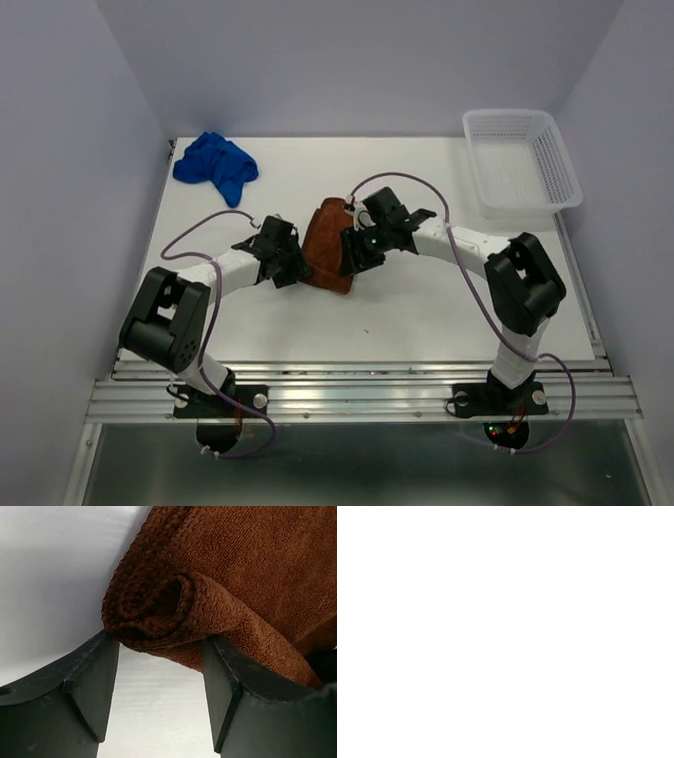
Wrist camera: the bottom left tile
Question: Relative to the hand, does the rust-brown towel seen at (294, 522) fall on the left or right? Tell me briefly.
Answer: Right, no doubt.

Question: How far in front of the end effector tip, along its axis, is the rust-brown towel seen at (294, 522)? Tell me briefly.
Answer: Something like 39mm.

